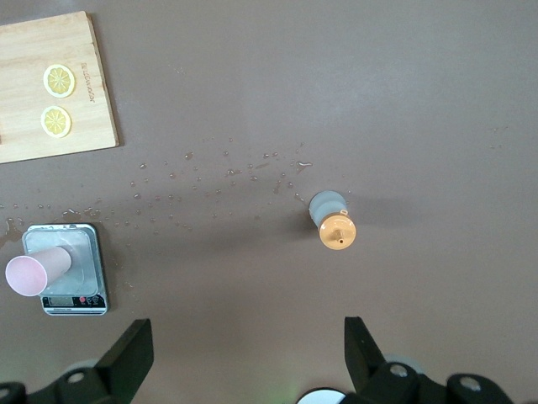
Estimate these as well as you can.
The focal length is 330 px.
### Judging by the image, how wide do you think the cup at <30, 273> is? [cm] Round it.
Probably around 7 centimetres.

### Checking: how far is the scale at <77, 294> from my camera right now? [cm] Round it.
Approximately 67 centimetres.

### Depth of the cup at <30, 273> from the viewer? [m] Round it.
Close to 0.57 metres.

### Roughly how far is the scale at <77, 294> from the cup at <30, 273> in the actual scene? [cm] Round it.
Straight line: 12 centimetres.

